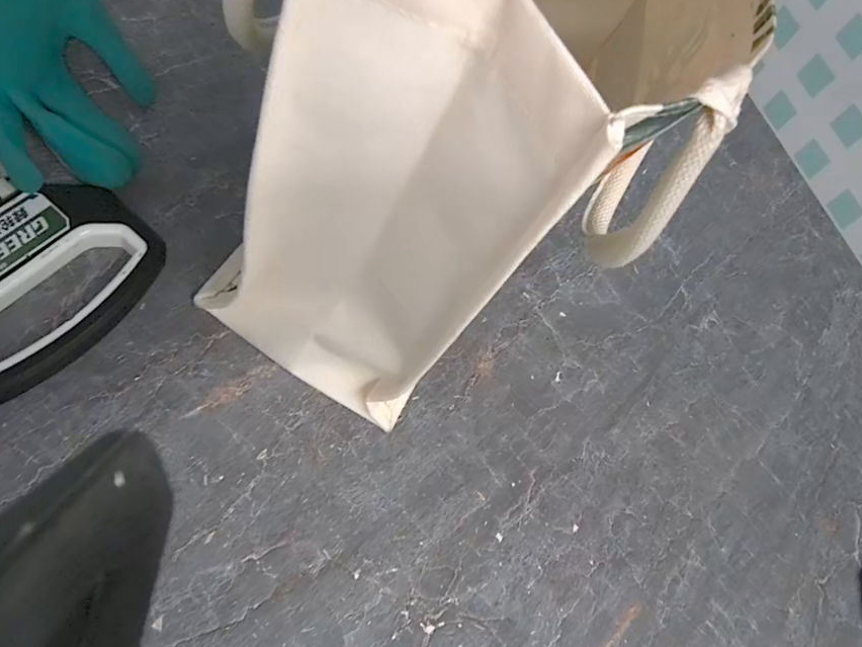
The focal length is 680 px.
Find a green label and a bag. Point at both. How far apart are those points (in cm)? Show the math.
Green label: pixel (4, 240), depth ≈ 33.6 cm
Bag: pixel (469, 84), depth ≈ 21.5 cm
Gap across the image ≈ 22.9 cm
Depth gap = 33.6 − 21.5 = 12.1 cm
Distance = √(gap across the image² + depth gap²) = √(22.9² + 12.1²) = 25.9 cm
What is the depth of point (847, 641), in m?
0.475
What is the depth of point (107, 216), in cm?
36.4
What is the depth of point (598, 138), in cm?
19.1
